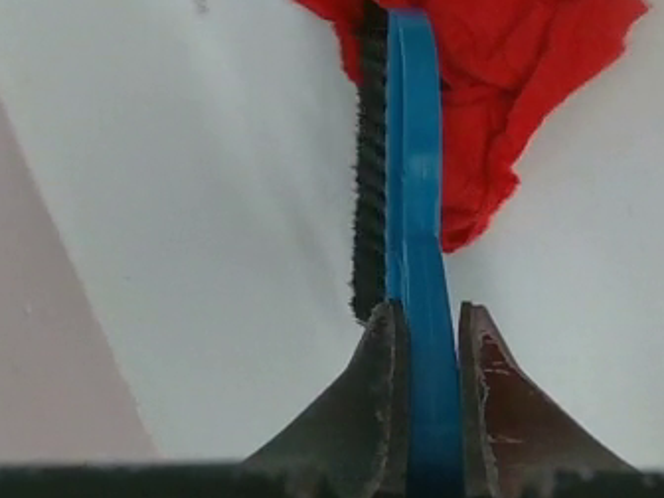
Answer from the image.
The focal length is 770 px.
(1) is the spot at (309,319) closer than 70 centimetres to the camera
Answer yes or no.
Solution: Yes
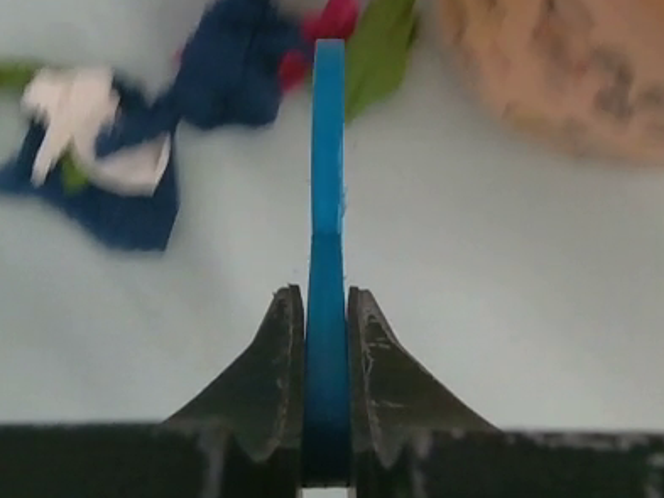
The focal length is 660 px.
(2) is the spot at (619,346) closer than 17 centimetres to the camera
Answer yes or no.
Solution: No
